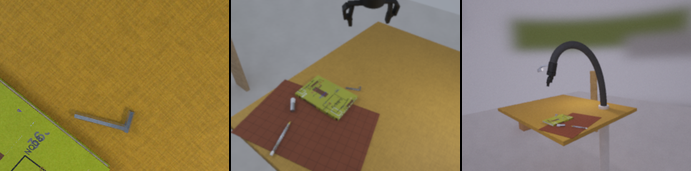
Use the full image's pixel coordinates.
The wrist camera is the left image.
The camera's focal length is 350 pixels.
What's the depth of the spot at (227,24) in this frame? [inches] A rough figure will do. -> 13 inches.
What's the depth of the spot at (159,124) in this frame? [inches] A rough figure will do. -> 14 inches.
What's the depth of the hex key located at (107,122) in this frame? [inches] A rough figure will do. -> 13 inches.
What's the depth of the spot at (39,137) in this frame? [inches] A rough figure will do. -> 13 inches.
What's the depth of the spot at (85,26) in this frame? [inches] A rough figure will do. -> 13 inches.
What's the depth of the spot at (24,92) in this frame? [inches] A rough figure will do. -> 13 inches.
